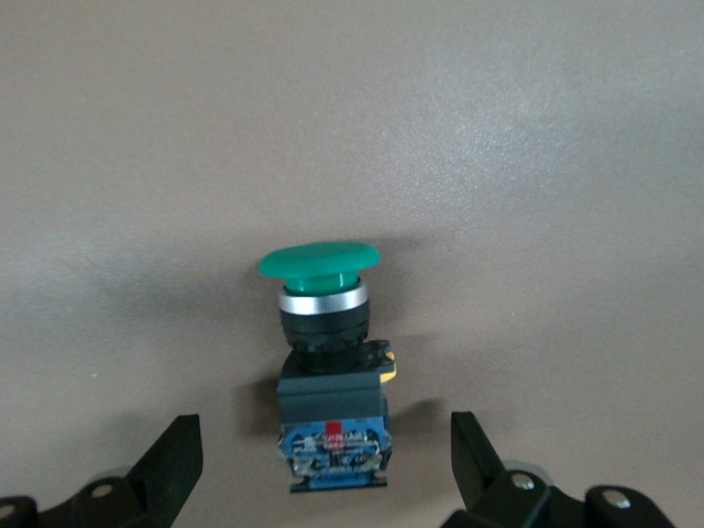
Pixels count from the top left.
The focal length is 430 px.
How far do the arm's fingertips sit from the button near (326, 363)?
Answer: ~4 centimetres.
